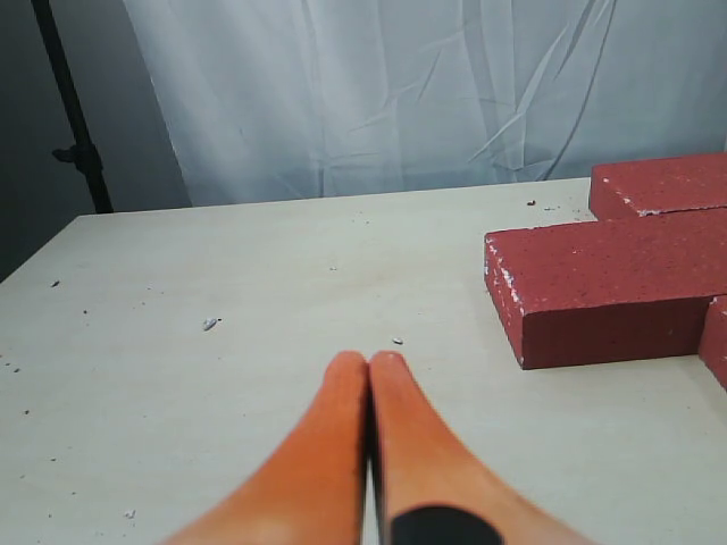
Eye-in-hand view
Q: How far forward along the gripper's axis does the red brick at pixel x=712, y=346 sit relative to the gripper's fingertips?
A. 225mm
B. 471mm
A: A
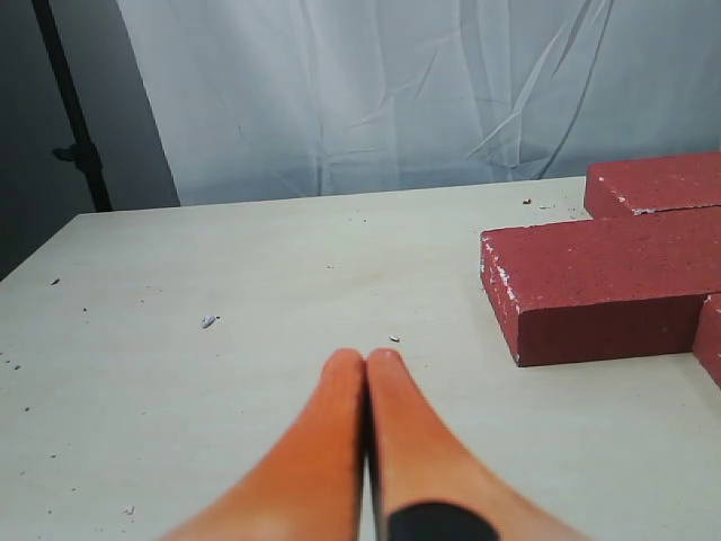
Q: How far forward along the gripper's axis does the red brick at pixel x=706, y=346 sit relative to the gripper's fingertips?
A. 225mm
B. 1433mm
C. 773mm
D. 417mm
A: A
